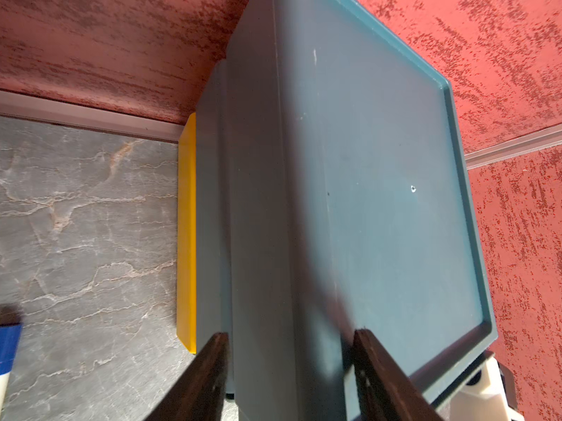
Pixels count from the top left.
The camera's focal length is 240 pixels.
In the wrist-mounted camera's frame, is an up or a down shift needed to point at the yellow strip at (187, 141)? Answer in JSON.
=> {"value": "up"}
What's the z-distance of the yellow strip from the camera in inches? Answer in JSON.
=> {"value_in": 9}
